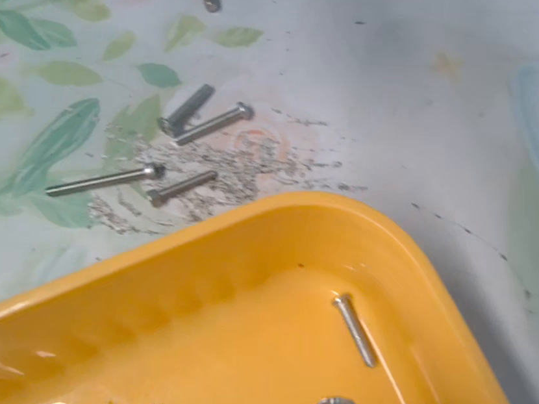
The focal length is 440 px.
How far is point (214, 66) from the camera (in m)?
0.271
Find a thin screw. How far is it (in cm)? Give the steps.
Position in the image: (153, 171)
Opposite edges: (46, 189), (164, 169)
Size in pixels = sqrt((164 - 46)^2 + (189 - 169)^2) = 120 px
True size ≈ 6.1 cm
Depth = focal length * true size / size in pixels = 440 * 6.1 / 120 = 22.4 cm
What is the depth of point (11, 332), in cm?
15.4
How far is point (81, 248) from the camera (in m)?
0.221
